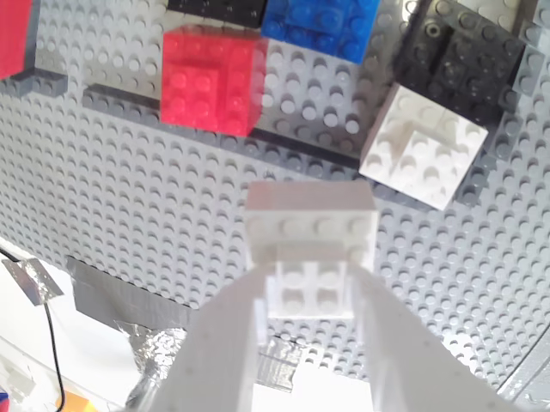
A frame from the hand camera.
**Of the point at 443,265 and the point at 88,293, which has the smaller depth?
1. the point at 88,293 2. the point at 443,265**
2

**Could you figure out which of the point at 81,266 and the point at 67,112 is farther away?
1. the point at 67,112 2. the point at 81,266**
2

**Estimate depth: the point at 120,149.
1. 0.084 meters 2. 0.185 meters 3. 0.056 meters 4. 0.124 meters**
2

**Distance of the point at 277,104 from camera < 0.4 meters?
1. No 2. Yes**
2

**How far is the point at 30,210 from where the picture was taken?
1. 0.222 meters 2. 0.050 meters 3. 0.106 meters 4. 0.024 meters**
1

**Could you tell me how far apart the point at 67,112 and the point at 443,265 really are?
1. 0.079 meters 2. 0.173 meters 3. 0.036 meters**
2

